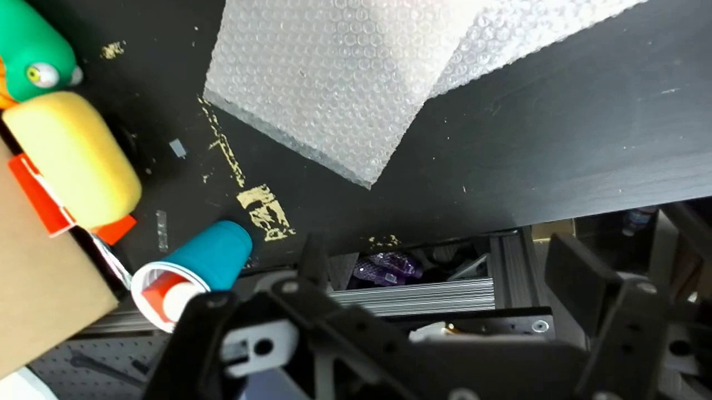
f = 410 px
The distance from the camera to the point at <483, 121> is 0.396 m.
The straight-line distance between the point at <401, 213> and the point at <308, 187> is 0.111 m.
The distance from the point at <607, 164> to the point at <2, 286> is 0.691 m.
